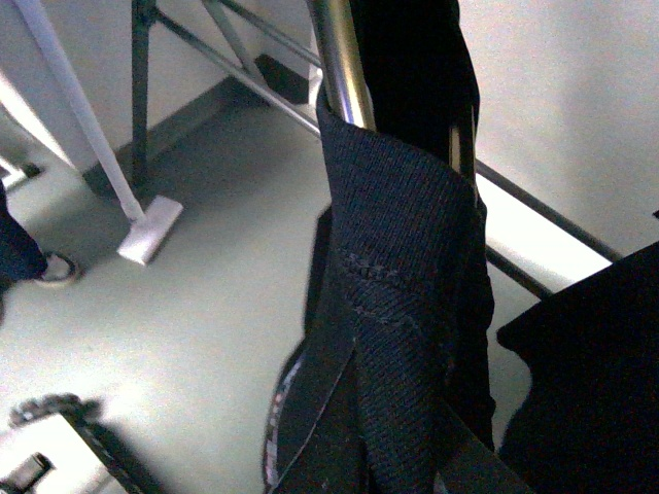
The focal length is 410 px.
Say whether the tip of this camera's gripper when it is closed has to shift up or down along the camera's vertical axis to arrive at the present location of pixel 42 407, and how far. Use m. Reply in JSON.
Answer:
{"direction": "down", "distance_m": 0.297}

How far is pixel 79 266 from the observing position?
1.070 m

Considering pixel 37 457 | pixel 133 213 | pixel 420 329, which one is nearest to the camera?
pixel 420 329

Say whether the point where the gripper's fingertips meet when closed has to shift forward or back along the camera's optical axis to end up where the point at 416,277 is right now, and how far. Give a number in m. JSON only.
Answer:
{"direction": "back", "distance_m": 0.034}

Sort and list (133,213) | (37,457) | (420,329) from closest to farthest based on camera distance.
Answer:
(420,329) < (37,457) < (133,213)

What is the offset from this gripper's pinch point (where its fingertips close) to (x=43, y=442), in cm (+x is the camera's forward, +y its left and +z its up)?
(69.8, 57.0, -35.1)

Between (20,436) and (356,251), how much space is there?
101.8cm

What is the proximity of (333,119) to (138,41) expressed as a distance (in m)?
1.104

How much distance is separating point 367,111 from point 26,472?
3.277ft

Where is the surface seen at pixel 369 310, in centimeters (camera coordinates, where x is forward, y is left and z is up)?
(6.7, -0.6, -1.0)

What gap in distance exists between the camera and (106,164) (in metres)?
0.975

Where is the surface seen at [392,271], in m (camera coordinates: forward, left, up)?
(0.067, -0.010, -0.003)

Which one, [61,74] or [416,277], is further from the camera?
[61,74]

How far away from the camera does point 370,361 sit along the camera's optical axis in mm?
67

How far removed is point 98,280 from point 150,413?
378 mm

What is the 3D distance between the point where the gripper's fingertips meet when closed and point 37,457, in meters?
0.963

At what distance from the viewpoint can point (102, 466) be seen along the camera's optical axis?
2.594 feet

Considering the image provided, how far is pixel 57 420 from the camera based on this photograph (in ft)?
2.704

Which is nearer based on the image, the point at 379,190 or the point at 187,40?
the point at 379,190

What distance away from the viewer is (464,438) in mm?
63

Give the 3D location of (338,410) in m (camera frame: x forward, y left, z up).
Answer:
(0.067, -0.001, -0.026)

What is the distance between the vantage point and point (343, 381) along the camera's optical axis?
0.072m

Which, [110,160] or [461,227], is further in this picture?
[110,160]

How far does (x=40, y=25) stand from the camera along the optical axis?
76.1cm

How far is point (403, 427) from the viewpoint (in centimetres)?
6.5

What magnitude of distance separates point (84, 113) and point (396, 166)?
3.360ft
